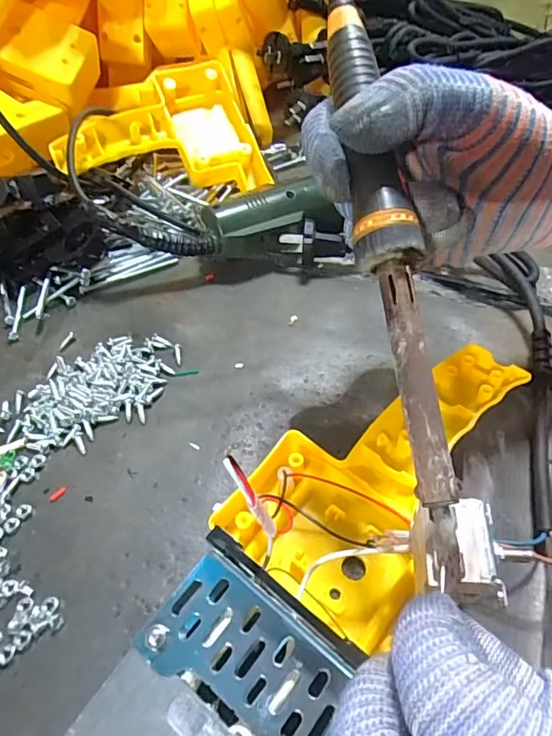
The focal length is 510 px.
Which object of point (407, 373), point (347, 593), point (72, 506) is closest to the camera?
point (407, 373)

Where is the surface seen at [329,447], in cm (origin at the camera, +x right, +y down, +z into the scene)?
(2.8, 4.2, 27.0)

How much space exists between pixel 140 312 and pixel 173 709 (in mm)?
230

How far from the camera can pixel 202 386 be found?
0.980ft

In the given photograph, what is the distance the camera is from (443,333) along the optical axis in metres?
0.326

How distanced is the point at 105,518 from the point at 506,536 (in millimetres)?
192

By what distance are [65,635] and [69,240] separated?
254 millimetres

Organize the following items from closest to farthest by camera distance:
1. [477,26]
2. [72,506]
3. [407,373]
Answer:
[407,373] < [72,506] < [477,26]

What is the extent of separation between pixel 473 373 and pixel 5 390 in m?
0.262

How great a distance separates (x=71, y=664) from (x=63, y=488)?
81 millimetres

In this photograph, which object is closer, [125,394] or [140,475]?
[140,475]

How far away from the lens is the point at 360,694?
12.7cm

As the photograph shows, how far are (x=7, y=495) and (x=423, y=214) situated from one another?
233mm

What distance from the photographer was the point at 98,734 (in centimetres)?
17.3

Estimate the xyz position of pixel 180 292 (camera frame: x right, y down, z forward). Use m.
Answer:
(-0.066, -0.053, 0.354)

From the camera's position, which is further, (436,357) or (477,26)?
(477,26)

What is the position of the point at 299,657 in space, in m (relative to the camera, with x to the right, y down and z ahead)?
(0.009, 0.105, 0.185)

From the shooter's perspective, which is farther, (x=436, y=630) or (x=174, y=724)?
(x=174, y=724)

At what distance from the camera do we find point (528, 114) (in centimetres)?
19.1

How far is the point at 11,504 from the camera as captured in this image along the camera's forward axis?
0.250 m

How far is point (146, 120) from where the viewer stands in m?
0.417

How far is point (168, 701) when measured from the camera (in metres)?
0.179

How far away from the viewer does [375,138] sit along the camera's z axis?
0.180m
